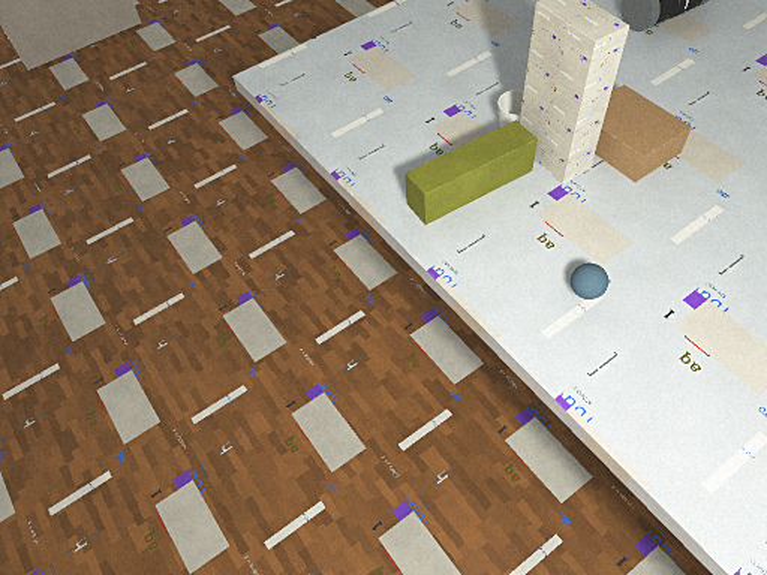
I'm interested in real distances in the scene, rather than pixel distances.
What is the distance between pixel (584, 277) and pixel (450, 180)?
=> approx. 205 mm
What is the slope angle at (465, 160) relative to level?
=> approx. 0 degrees
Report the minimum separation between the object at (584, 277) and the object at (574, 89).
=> approx. 157 mm
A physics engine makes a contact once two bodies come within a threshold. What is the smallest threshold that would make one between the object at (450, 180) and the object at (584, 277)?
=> approx. 173 mm
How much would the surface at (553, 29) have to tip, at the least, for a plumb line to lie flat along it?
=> approx. 0 degrees
